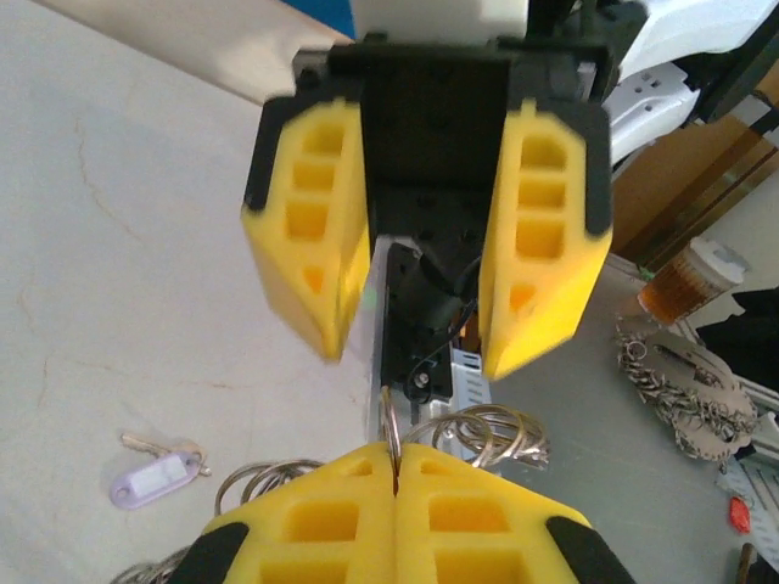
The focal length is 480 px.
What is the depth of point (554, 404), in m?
0.510
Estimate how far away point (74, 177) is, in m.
0.421
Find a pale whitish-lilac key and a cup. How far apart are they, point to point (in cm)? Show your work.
Pale whitish-lilac key: pixel (156, 477), depth ≈ 29.2 cm
Cup: pixel (682, 282), depth ≈ 71.0 cm
Offset in the image plane ≈ 59.4 cm
Depth offset = 71.0 − 29.2 = 41.8 cm
Straight-line distance = √(offset in the image plane² + depth offset²) = √(59.4² + 41.8²) = 72.6 cm
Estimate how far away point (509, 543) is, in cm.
5.9
